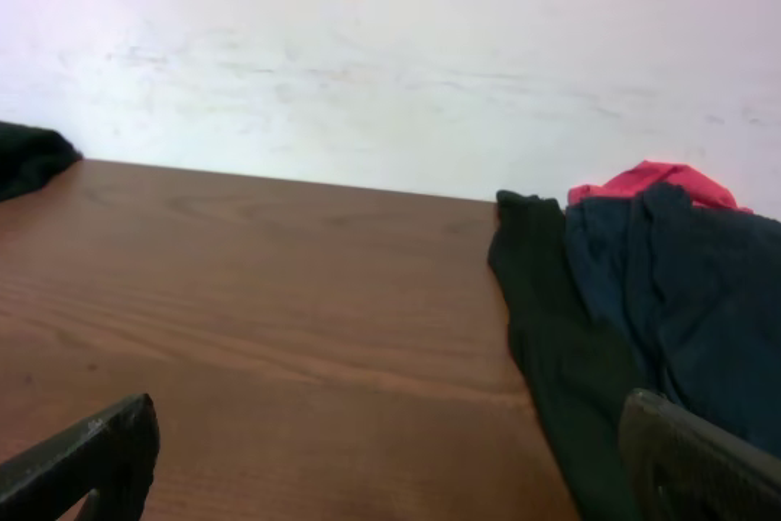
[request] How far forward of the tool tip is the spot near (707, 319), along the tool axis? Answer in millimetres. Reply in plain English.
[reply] Approximately 198 millimeters.
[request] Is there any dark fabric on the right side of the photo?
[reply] Yes, there is.
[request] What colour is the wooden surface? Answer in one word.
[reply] Brown
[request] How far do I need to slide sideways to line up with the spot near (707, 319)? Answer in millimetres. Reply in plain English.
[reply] Probably 216 millimeters right.
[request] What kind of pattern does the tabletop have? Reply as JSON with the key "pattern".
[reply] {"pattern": "wood grain"}
